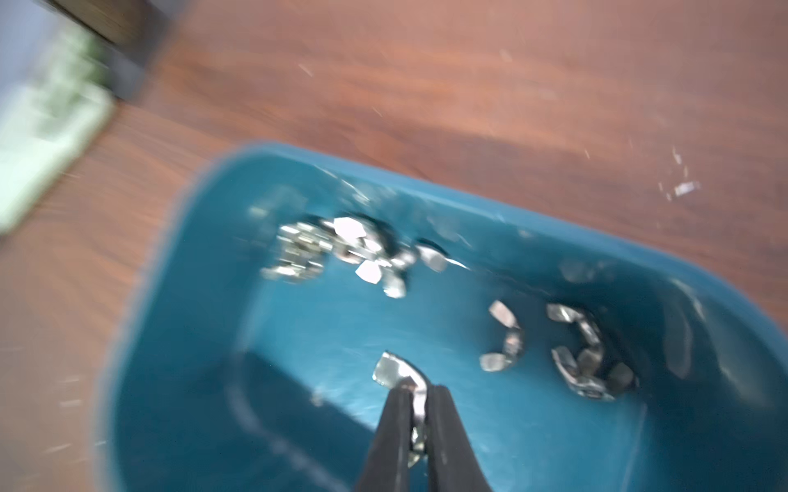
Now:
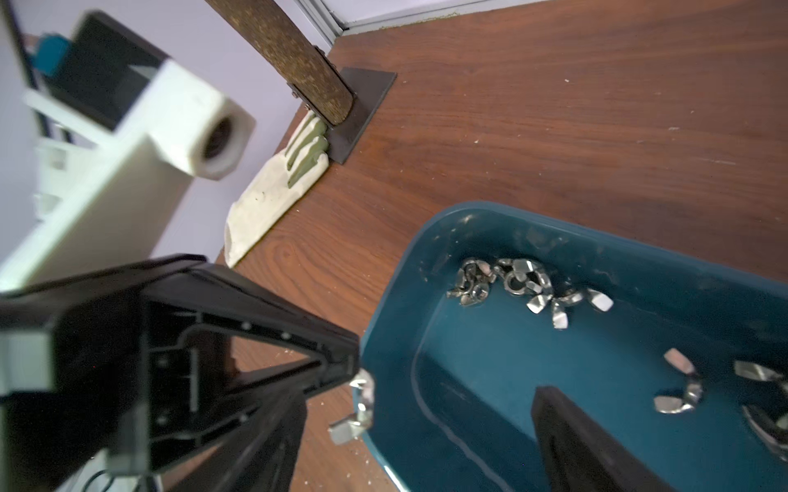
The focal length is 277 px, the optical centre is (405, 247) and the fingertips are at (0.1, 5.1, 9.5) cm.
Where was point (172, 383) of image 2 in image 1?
out of view
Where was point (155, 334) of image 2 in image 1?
out of view
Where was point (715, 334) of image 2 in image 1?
[532, 281]
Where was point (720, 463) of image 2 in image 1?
[533, 411]
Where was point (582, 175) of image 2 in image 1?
[420, 111]
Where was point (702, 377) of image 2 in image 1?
[521, 328]
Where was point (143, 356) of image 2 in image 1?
out of view
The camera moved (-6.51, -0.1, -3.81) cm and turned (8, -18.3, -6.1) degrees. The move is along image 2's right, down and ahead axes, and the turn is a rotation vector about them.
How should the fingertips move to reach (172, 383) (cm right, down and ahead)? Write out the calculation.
In image 1: out of view, so can't triangulate
Estimated depth: about 10.1 cm
Right of the camera: about -8.6 cm
Down from the camera: about 4.7 cm
From the fingertips = (right, down, depth) - fingertips = (-8.6, 4.7, 10.1) - (0.1, 5.1, 9.5) = (-8.7, -0.4, 0.6) cm
Between the fingers? no
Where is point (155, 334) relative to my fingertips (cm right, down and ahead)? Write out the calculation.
In image 1: out of view, so can't triangulate
Estimated depth: about 9.3 cm
Right of the camera: about -8.5 cm
Down from the camera: about 2.7 cm
From the fingertips = (right, down, depth) - fingertips = (-8.5, 2.7, 9.3) - (0.1, 5.1, 9.5) = (-8.6, -2.4, -0.2) cm
Between the fingers? no
